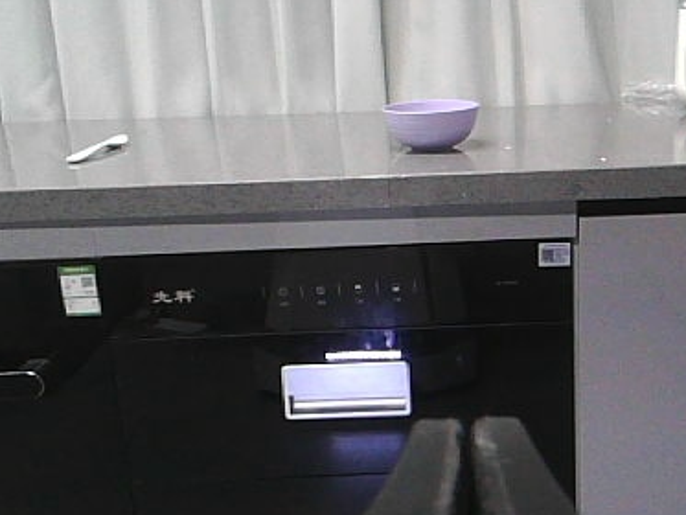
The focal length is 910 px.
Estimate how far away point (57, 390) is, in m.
1.162
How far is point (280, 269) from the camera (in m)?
1.120
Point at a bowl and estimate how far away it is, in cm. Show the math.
Location: (427, 125)
Edge pixels: (388, 125), (473, 125)
Size in the image = 473 - 388 = 85 px
True size ~ 11.1 cm
Depth = focal length * true size / size in the image = 910 * 11.1 / 85 = 118.8 cm
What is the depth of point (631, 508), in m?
1.217
